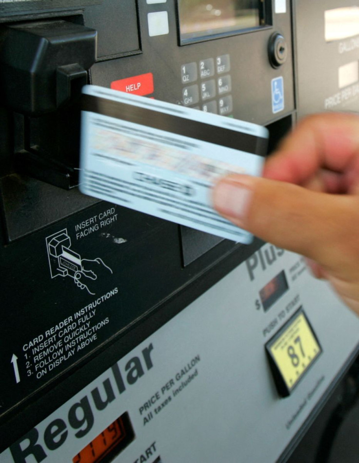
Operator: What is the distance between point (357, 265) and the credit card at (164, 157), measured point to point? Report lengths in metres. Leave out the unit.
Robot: 0.099
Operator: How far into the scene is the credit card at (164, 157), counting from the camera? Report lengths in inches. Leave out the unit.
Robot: 15.4
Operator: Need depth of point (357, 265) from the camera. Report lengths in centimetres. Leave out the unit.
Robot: 38.4
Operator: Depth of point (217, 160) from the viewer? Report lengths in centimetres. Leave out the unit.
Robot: 39.3
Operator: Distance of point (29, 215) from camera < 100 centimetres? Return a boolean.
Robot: True
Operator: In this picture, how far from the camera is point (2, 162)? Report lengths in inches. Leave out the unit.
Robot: 15.7
